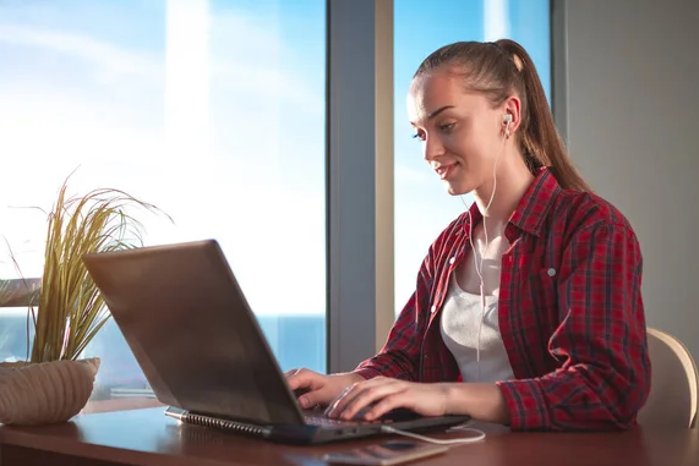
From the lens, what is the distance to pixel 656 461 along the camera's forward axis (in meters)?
0.99

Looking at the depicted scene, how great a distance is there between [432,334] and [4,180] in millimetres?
979

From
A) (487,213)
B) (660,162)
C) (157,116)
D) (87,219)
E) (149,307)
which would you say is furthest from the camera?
(660,162)

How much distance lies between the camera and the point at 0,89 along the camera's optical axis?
1.91 meters

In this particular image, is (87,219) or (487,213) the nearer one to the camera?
(87,219)

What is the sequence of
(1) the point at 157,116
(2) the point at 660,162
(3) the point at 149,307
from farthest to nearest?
(2) the point at 660,162, (1) the point at 157,116, (3) the point at 149,307

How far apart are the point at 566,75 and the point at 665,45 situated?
0.50 metres

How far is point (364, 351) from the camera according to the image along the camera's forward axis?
2609 millimetres

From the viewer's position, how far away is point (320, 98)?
2.70 metres

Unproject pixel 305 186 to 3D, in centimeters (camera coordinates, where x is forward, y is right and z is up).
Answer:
(264, -13, 14)

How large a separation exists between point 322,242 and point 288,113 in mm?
406

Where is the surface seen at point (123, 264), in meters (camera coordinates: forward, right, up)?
(1.26, -0.33, -0.05)

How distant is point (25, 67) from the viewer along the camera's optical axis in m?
1.94

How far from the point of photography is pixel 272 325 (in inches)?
99.6

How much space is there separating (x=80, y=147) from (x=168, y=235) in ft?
1.03

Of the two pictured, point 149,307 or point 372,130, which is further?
point 372,130

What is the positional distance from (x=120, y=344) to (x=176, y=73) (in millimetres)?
712

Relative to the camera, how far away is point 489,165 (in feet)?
5.61

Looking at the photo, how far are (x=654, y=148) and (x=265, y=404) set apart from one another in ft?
9.92

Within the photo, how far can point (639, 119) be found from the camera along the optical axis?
12.5ft

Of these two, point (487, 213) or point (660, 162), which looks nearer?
point (487, 213)

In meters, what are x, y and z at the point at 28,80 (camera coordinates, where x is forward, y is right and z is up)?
(1.95, -0.71, 0.34)

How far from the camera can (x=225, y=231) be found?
237 centimetres
